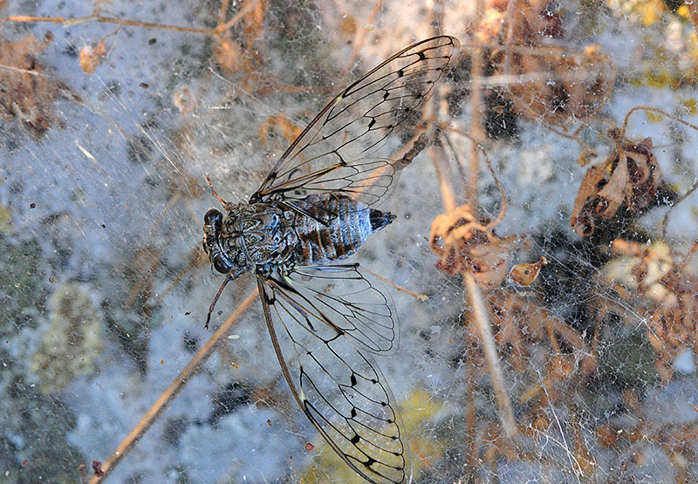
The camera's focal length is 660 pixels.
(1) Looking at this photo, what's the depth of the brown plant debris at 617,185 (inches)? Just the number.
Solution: 3.6
